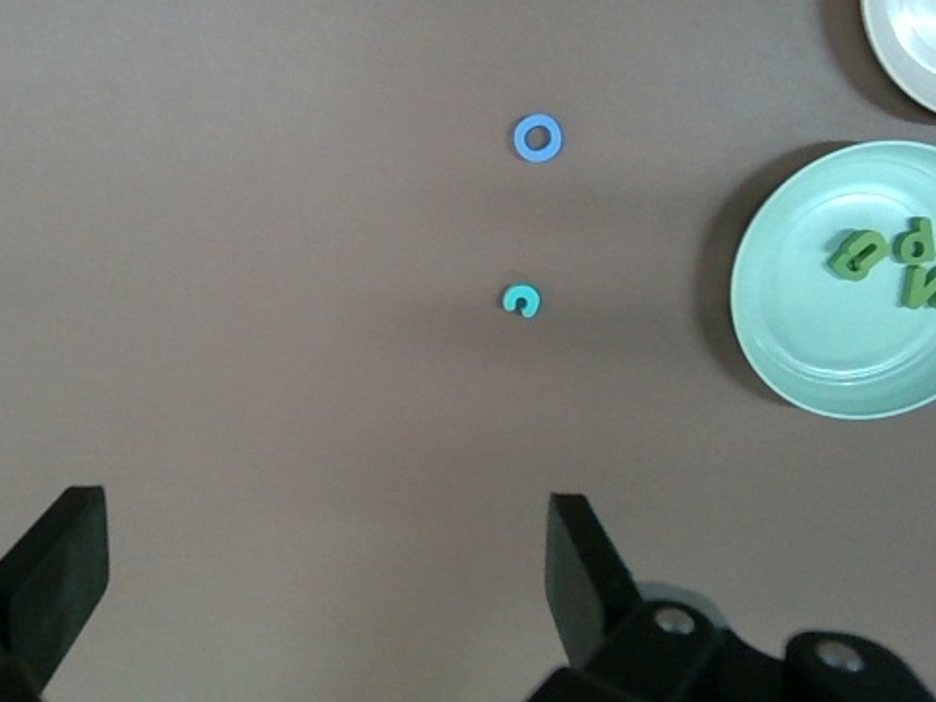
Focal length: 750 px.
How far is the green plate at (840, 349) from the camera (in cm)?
54.0
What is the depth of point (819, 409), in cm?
53.2
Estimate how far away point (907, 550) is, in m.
0.58
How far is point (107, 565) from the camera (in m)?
0.15
